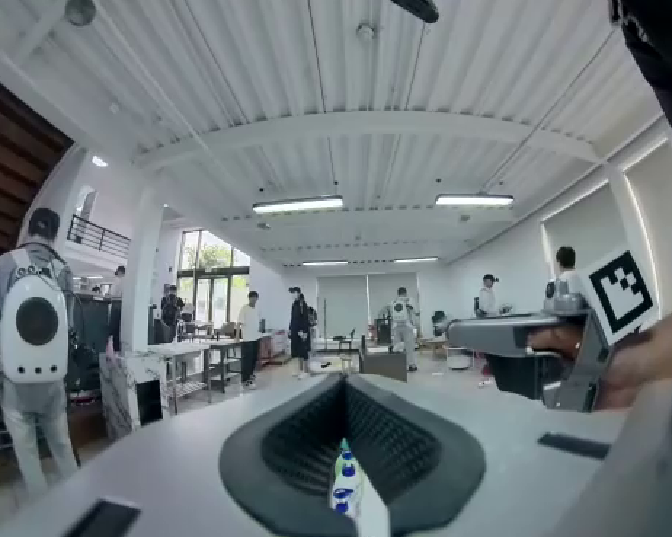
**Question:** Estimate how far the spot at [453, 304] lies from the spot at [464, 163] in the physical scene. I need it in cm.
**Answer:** approximately 399.8 cm

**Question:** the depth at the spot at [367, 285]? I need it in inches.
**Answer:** approximately 200.6 in

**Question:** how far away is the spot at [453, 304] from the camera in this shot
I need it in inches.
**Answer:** approximately 207.4 in

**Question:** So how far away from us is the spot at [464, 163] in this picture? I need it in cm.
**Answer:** approximately 232.8 cm

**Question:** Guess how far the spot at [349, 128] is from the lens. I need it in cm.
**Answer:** approximately 169.2 cm

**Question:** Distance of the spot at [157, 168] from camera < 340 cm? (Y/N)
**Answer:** Y

